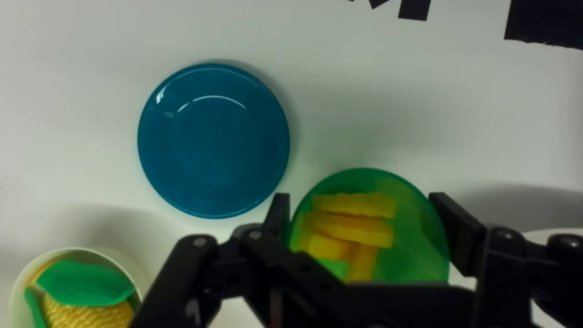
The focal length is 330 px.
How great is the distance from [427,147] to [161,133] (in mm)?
170

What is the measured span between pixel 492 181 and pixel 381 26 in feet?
0.397

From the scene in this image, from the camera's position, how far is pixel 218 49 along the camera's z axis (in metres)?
0.213

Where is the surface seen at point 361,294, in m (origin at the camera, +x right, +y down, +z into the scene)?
(0.018, 0.033, 0.086)

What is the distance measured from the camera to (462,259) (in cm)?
12.8

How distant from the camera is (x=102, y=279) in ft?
0.636

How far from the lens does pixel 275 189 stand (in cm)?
21.5

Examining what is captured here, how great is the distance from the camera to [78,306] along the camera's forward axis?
185 millimetres

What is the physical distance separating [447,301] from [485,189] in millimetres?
150

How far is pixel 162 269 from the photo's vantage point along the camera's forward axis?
0.328ft

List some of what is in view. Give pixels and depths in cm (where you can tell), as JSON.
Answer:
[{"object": "pale bowl", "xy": [119, 260], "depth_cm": 20.7}, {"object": "green cup", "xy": [412, 254]}, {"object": "blue dish", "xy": [214, 141], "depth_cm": 21.6}]

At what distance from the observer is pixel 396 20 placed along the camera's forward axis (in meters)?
0.206

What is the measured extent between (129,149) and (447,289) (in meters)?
0.204

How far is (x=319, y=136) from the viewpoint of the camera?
215 mm

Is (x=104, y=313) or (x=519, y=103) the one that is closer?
(x=104, y=313)

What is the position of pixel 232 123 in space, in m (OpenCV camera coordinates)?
(-0.038, -0.027, 0.214)

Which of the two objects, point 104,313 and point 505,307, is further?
point 104,313

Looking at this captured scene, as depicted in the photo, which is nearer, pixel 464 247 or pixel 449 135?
pixel 464 247
